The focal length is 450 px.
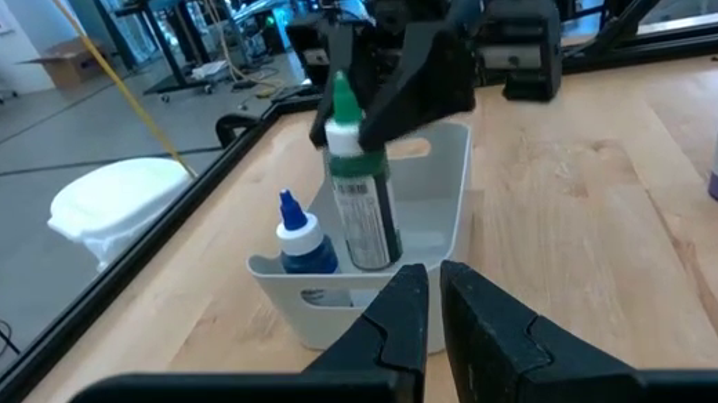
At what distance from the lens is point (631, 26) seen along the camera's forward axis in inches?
23.96

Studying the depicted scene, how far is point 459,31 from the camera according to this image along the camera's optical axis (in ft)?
0.83

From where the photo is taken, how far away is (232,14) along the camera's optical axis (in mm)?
4070

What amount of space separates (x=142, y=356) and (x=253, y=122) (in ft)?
1.52

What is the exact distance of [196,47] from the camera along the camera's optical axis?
4.20 meters

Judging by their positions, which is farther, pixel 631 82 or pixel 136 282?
pixel 631 82

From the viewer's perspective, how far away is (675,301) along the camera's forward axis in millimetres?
284

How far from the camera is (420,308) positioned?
7.9 cm

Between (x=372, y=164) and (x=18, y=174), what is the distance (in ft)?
13.76

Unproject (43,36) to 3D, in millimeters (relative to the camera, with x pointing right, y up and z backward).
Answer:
(-3337, 1753, -4908)

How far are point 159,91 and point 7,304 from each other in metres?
2.62

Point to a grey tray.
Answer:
[446, 204]

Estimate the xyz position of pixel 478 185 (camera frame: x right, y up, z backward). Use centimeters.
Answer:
(12.6, 1.7, -46.3)

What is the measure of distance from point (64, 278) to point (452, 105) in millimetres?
2360

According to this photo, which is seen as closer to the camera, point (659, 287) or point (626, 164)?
point (659, 287)

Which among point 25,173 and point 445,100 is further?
point 25,173

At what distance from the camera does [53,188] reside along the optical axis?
3.12 metres

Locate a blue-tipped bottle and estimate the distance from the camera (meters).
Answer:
(304,235), 0.282 meters

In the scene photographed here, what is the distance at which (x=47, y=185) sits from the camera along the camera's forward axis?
3.16m
